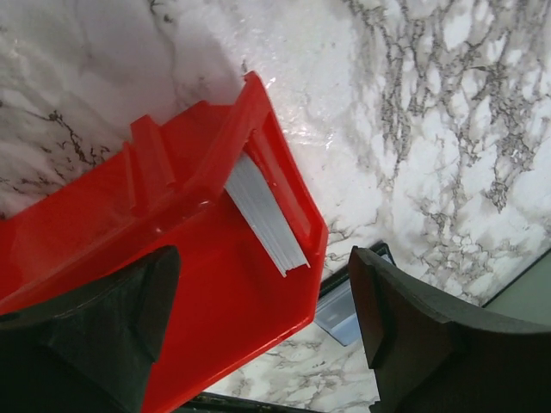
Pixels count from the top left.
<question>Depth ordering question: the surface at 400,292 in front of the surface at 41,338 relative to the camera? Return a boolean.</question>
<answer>False</answer>
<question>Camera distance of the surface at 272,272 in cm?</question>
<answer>21.0 centimeters</answer>
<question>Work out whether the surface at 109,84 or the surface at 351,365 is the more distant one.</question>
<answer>The surface at 351,365</answer>
